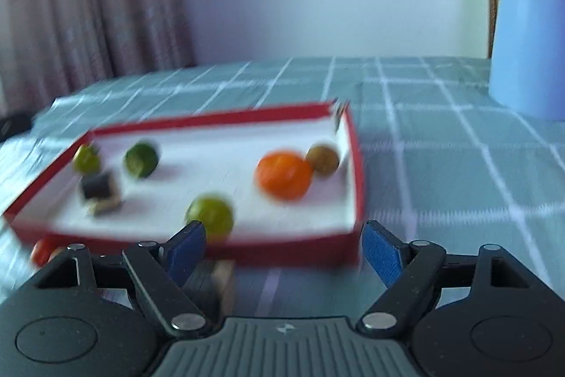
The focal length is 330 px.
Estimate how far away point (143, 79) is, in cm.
70.0
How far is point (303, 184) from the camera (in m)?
0.246
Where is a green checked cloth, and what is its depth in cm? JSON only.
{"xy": [460, 173], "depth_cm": 26.1}
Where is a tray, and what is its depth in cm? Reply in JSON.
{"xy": [207, 151], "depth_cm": 34.2}
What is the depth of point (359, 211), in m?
0.191
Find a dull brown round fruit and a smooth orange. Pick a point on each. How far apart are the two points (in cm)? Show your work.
Dull brown round fruit: pixel (323, 158), depth ≈ 26.9 cm
Smooth orange: pixel (282, 173), depth ≈ 24.4 cm
Gap across the image ≈ 3.5 cm
Depth gap = 26.9 - 24.4 = 2.5 cm
Straight-line distance = sqrt(gap across the image^2 + depth gap^2) = sqrt(3.5^2 + 2.5^2) = 4.3 cm
